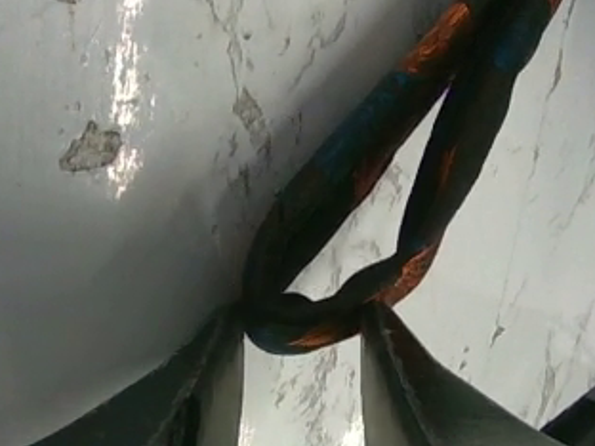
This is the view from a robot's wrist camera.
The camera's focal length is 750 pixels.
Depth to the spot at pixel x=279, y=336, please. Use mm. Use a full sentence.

Measured from the camera, the spot at pixel x=279, y=336 is 148mm away.

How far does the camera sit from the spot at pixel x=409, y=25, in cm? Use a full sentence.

The camera is separated from the spot at pixel x=409, y=25 by 17.1cm.

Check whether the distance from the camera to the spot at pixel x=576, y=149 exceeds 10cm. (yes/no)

Yes.

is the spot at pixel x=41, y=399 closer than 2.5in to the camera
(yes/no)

No.

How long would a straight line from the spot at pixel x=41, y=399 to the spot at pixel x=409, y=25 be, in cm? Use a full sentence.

The direct distance between the spot at pixel x=41, y=399 and the spot at pixel x=409, y=25 works out to 11.1cm.

